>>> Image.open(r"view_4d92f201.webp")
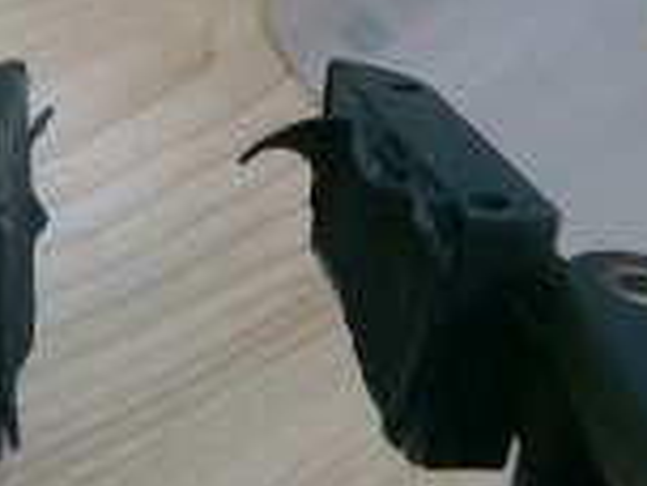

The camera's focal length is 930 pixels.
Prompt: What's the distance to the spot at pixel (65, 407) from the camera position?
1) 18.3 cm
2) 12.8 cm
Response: 1) 18.3 cm

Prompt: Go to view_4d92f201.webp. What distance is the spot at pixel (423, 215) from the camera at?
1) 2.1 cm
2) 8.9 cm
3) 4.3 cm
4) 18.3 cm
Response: 2) 8.9 cm

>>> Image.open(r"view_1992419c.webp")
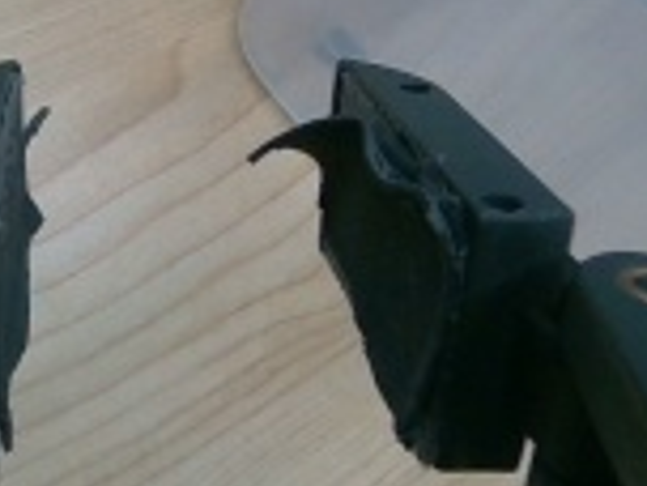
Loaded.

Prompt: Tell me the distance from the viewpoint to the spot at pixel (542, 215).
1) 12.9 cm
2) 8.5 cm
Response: 2) 8.5 cm

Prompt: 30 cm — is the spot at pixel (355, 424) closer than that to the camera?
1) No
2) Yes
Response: 2) Yes

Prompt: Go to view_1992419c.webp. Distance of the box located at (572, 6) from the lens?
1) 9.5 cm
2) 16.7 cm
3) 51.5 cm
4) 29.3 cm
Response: 2) 16.7 cm

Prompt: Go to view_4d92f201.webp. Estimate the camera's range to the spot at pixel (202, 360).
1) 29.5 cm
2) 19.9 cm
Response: 2) 19.9 cm

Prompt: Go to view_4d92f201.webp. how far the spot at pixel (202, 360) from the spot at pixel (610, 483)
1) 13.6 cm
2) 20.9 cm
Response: 1) 13.6 cm

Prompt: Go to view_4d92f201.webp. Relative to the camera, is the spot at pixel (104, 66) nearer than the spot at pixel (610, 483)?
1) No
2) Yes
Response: 1) No

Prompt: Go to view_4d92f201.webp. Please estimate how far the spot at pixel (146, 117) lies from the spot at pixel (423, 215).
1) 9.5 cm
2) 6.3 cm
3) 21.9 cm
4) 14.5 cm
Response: 4) 14.5 cm

